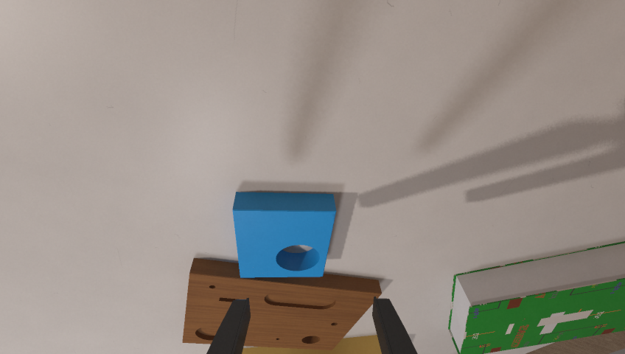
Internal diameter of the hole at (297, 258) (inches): 1.3 inches
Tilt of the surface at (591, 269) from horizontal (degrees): 90 degrees
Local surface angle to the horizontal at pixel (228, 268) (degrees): 90 degrees
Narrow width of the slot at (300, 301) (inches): 0.9 inches
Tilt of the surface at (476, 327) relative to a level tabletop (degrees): 0 degrees
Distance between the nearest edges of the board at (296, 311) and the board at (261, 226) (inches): 0.2 inches
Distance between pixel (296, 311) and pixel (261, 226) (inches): 5.0 inches
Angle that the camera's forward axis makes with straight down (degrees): 40 degrees
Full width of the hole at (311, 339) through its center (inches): 0.8 inches
